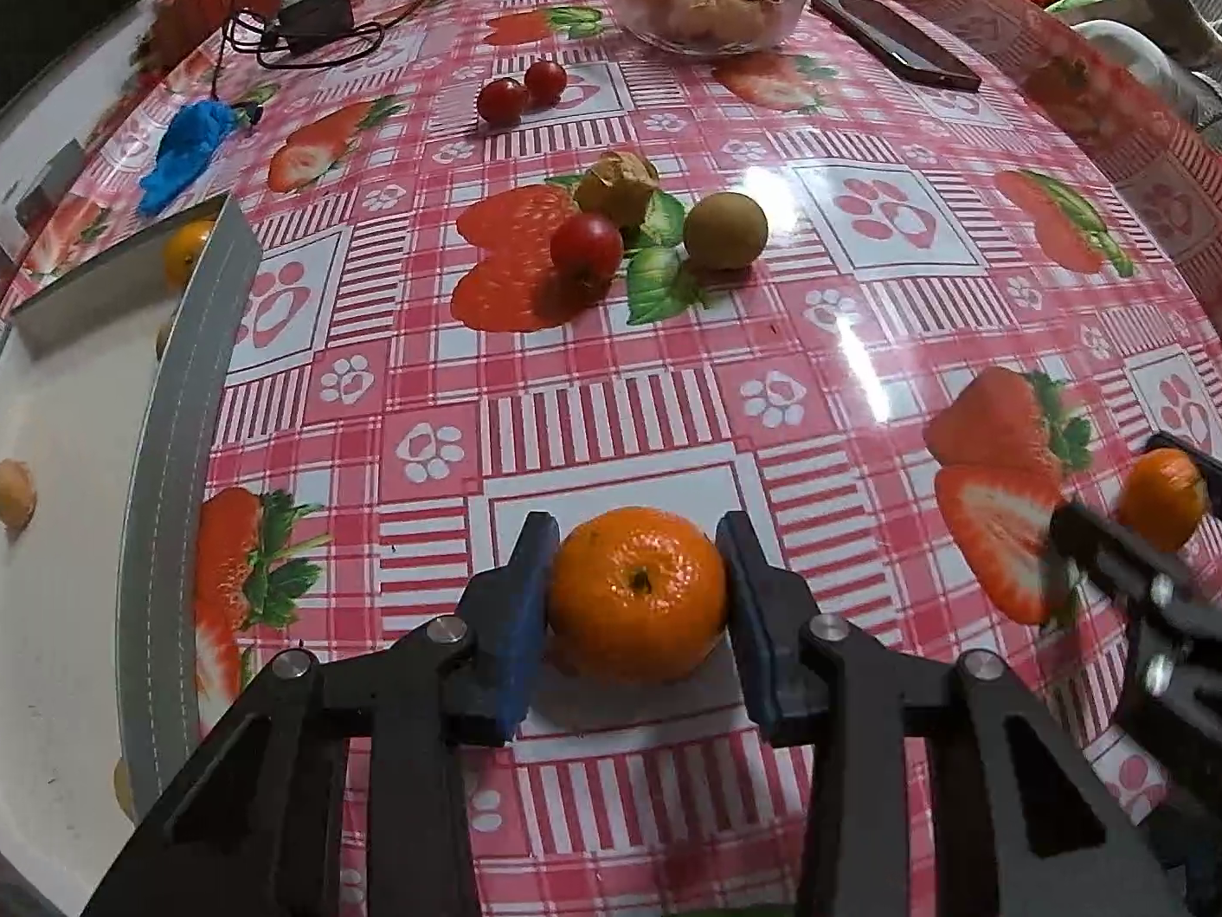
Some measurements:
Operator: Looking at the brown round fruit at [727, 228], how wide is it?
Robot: 2.7 centimeters
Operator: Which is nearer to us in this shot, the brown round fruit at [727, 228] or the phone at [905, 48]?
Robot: The brown round fruit
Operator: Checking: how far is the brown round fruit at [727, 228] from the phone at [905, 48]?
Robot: 28.0 centimeters
